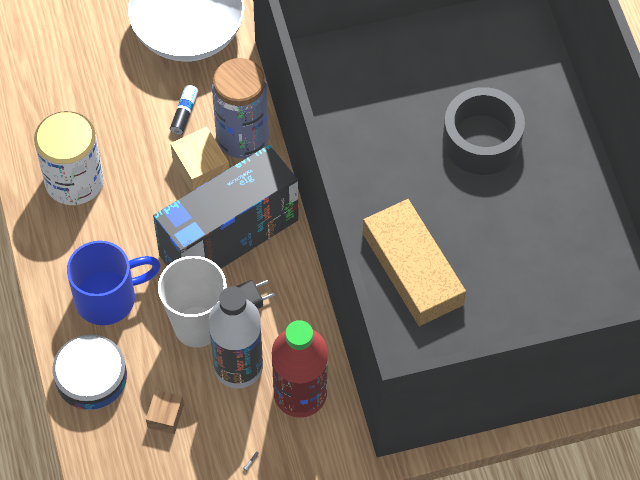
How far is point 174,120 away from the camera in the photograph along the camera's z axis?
7.868 feet

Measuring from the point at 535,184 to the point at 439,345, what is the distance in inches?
10.06

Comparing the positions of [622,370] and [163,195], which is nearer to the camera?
[622,370]

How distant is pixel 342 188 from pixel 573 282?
310 millimetres

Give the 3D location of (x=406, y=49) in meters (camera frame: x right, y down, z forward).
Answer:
(0.113, -0.248, 2.466)

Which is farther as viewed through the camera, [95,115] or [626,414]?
[95,115]

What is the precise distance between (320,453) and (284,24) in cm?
50.3

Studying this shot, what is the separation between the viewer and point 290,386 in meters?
2.149

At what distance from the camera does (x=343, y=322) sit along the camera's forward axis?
2224mm

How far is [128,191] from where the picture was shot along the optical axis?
2.368 m

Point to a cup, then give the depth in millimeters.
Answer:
(191, 295), 2266 millimeters

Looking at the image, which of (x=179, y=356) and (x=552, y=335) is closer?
(x=552, y=335)

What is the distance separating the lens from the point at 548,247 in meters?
2.329

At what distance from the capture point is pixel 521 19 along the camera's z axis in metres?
2.489

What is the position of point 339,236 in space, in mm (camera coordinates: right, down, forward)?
(21, -4, 2089)

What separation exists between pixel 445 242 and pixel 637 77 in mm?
317

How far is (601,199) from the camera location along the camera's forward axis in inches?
92.95

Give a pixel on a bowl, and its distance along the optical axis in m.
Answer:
[185, 26], 2.481 m

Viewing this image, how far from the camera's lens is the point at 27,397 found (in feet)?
9.777
